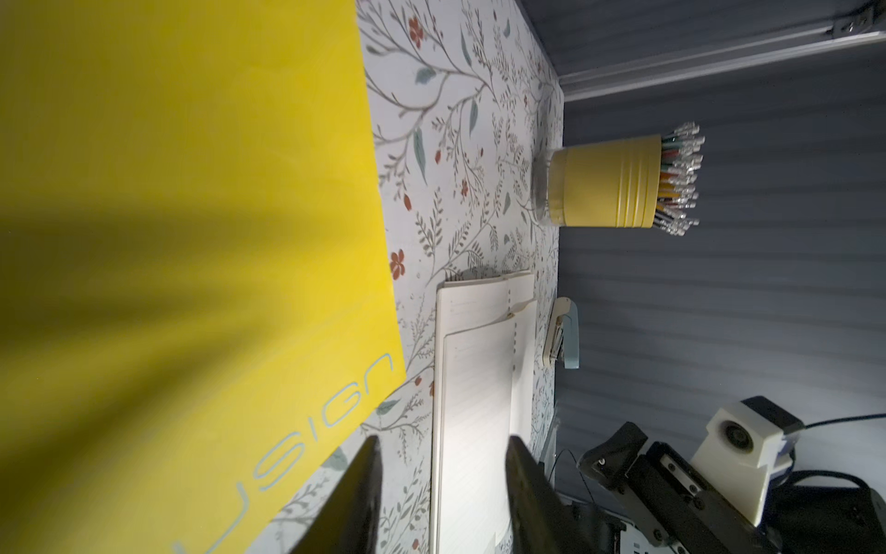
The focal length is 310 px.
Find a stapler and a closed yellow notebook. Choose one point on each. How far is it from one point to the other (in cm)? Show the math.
Stapler: pixel (563, 330), depth ≈ 65.3 cm
Closed yellow notebook: pixel (167, 191), depth ≈ 8.0 cm
Gap across the image ≈ 34.7 cm
Depth gap = 65.3 - 8.0 = 57.3 cm
Distance = √(gap across the image² + depth gap²) = √(34.7² + 57.3²) = 67.0 cm
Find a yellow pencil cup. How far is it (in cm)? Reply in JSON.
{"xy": [604, 185], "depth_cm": 41.1}
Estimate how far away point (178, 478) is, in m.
0.088
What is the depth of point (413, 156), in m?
0.196
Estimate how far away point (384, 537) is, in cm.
19.3
